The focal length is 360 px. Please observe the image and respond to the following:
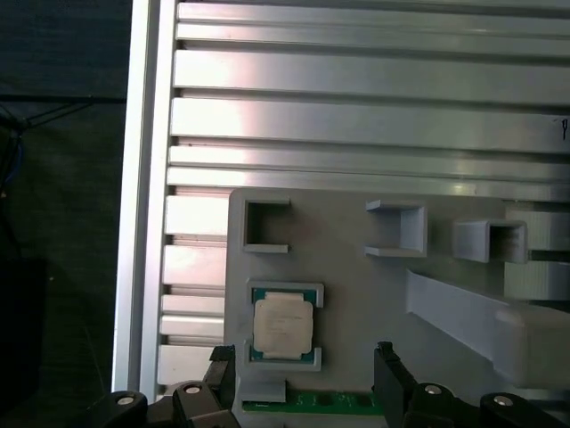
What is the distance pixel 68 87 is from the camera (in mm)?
1184

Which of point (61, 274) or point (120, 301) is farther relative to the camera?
point (61, 274)

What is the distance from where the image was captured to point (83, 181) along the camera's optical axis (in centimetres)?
115.6

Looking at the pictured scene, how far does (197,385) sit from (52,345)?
4.247 ft

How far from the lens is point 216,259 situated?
283 millimetres

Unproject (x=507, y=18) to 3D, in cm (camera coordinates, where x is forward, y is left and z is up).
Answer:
(28.8, -18.5, 16.4)

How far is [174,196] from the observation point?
0.285 m

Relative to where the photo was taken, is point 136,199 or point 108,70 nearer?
point 136,199

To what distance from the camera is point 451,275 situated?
10.84 inches

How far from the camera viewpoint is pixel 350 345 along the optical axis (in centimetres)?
27.4

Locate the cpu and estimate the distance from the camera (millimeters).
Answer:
[284,326], 259 millimeters

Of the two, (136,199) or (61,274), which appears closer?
(136,199)

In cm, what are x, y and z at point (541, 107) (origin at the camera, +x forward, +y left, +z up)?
(28.7, -21.1, 9.0)

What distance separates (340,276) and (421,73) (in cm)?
17.8

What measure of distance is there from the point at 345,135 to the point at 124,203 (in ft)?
0.611

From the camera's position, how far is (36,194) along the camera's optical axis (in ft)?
3.782

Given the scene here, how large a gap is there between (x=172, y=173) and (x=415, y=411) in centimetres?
24.5

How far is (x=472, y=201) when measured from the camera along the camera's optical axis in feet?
0.911
